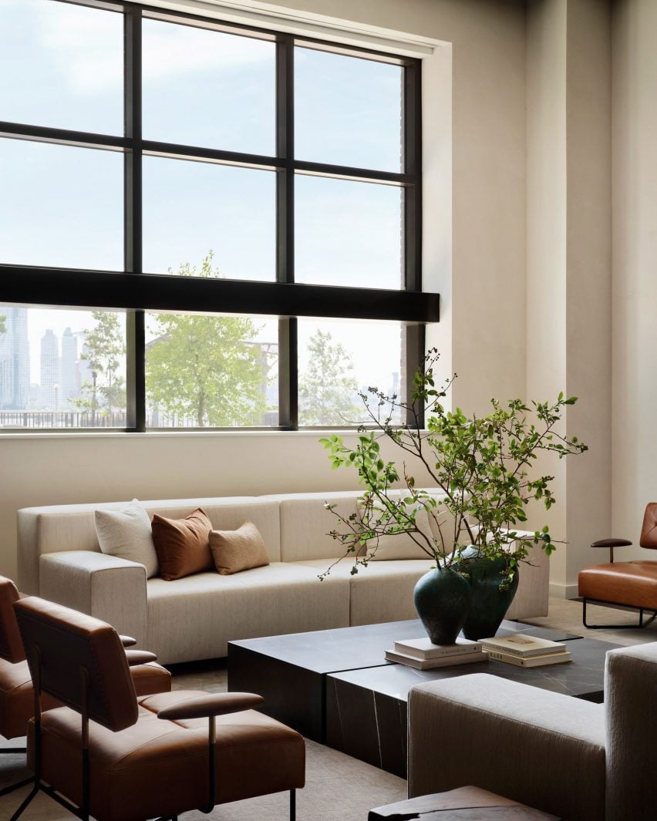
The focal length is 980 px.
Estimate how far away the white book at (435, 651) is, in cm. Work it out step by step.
Edge pixels: (393, 648), (481, 647)
Actual span ≈ 37.4 cm
Span in the image = √((481 − 393)² + (648 − 647)²) = 88 px
Depth = focal length × actual span / span in the image = 980 × 37.4 / 88 = 416.5 cm
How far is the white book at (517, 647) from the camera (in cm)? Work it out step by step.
Edge pixels: (483, 639), (563, 652)
Actual span ≈ 35.1 cm
Span in the image = √((563 − 483)² + (652 − 639)²) = 81 px
Depth = focal length × actual span / span in the image = 980 × 35.1 / 81 = 424.7 cm
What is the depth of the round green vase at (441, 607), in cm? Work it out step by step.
Edge pixels: (441, 568), (441, 646)
Actual span ≈ 32.6 cm
Span in the image = 646 − 568 = 78 px
Depth = focal length × actual span / span in the image = 980 × 32.6 / 78 = 409.6 cm
